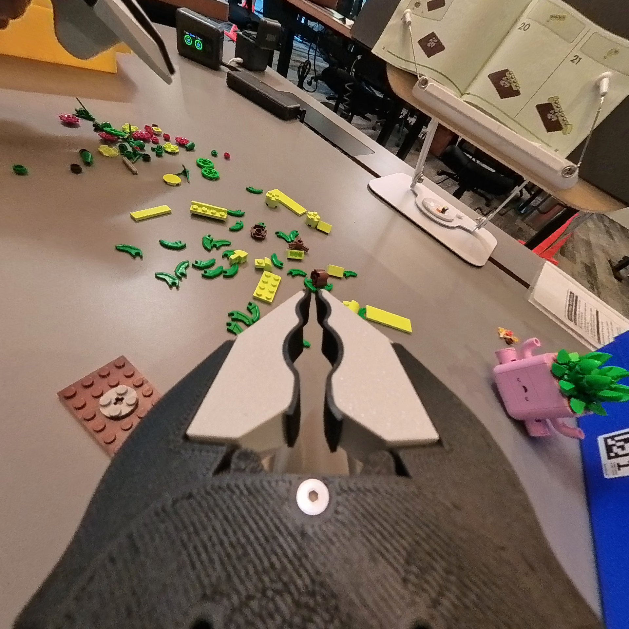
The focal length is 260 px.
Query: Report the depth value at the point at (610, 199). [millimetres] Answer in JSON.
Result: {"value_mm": 279}
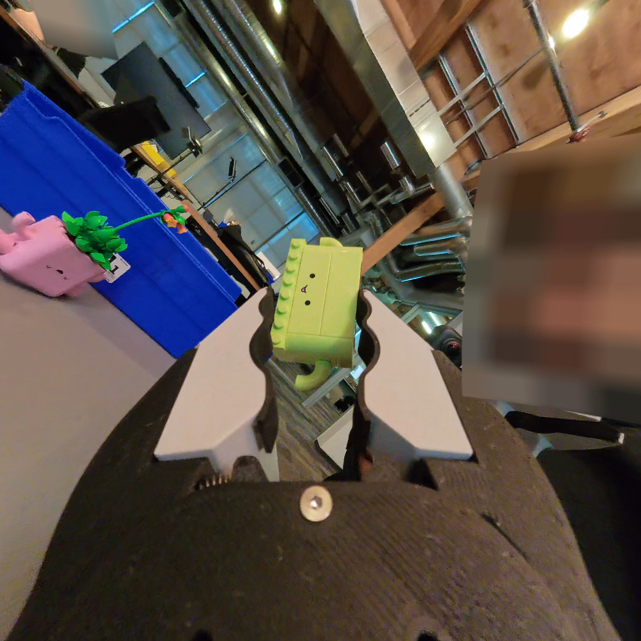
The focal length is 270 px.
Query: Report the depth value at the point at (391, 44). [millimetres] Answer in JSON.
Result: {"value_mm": 2140}
